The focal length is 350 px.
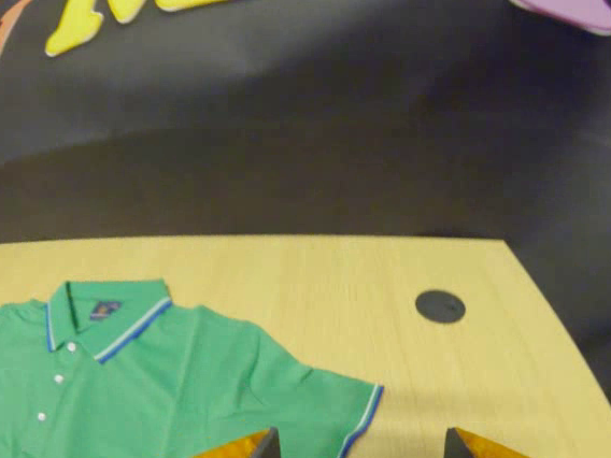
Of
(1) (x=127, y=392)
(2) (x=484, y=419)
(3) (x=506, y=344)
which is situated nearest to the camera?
(2) (x=484, y=419)

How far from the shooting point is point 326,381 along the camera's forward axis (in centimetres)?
25.0

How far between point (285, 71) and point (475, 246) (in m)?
0.363

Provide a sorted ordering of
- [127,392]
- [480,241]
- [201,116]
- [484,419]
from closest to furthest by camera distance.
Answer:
1. [484,419]
2. [127,392]
3. [201,116]
4. [480,241]

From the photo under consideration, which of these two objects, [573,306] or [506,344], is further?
[573,306]

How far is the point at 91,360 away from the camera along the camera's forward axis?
0.263 m

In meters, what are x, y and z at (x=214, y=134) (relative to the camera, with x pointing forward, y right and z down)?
(0.384, -0.109, -0.127)

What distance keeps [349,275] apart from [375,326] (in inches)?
3.62

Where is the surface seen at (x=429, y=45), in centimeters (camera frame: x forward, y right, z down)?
(29.7, 11.4, -22.5)

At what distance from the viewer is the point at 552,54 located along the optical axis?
264 millimetres

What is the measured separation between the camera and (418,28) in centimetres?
28.7

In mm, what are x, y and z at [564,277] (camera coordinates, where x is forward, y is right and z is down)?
(400, 380, 68)

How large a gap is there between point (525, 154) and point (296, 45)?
297 mm

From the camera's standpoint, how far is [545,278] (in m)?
0.417

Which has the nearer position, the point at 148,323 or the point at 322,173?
the point at 148,323

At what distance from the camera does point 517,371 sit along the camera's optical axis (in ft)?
0.789

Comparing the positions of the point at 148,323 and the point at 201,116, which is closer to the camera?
the point at 148,323

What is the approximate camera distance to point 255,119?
0.370 metres

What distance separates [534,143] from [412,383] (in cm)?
33.7

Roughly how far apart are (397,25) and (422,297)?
335 mm

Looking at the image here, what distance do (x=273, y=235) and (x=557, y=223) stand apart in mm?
396

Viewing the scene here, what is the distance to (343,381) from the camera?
0.249m

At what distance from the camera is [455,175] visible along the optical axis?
1.280ft
